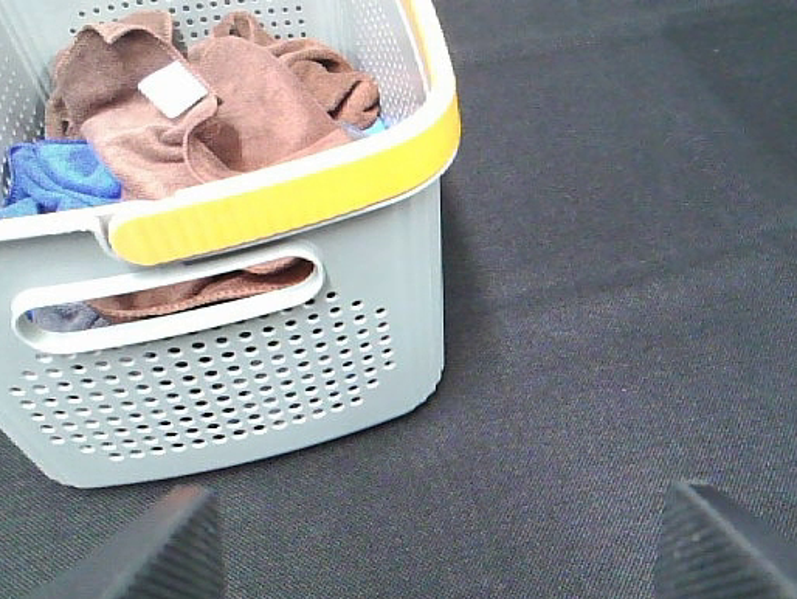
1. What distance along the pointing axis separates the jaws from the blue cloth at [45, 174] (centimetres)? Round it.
about 38 cm
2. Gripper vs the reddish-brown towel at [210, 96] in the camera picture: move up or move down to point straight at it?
up
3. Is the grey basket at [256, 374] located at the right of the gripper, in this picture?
no
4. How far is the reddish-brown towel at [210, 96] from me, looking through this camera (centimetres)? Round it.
about 49 cm
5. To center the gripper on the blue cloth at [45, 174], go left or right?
left
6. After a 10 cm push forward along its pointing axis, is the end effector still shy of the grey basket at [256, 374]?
yes
